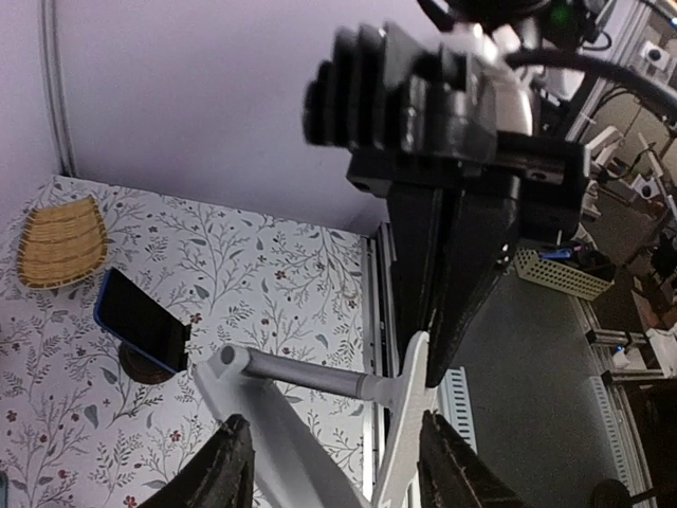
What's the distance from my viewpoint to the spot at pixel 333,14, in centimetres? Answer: Roughly 47.5 cm
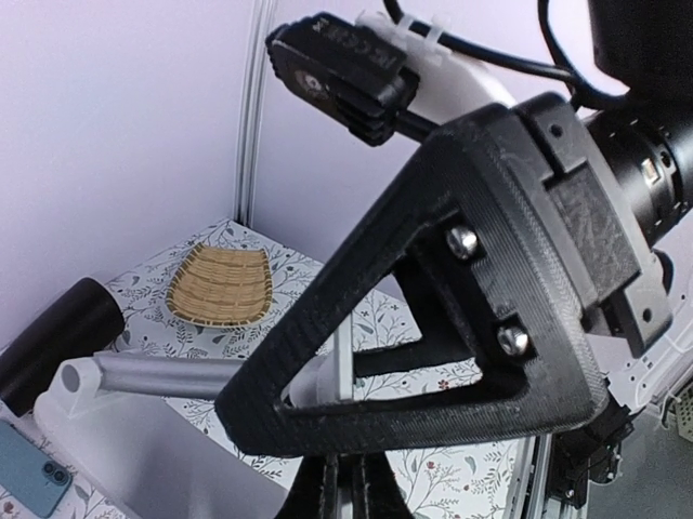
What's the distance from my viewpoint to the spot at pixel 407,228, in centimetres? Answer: Roughly 6.4 cm
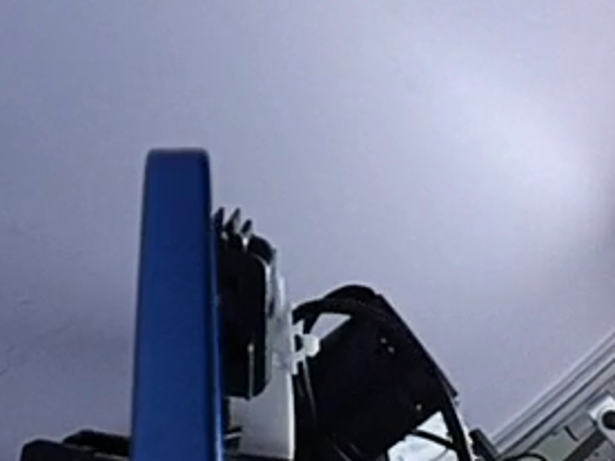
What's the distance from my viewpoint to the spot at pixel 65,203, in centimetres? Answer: Roughly 68.5 cm
